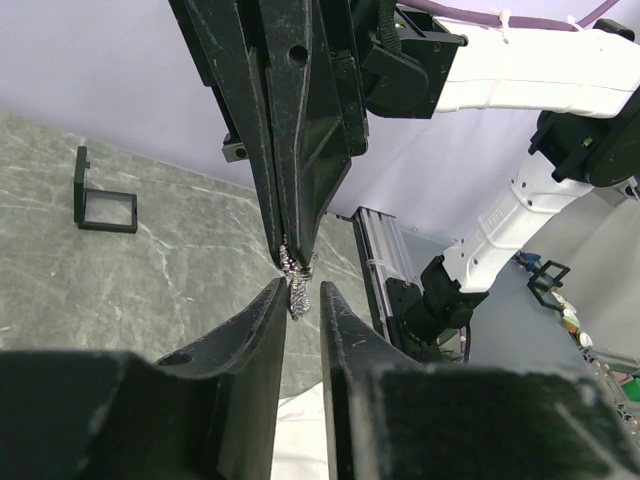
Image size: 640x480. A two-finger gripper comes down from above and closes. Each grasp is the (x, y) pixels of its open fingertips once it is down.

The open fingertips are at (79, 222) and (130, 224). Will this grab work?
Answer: No

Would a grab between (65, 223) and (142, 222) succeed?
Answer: Yes

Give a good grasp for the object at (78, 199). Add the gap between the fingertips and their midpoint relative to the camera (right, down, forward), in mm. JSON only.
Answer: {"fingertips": [[64, 179], [97, 184]], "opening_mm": 36, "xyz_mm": [-294, -75, 480]}

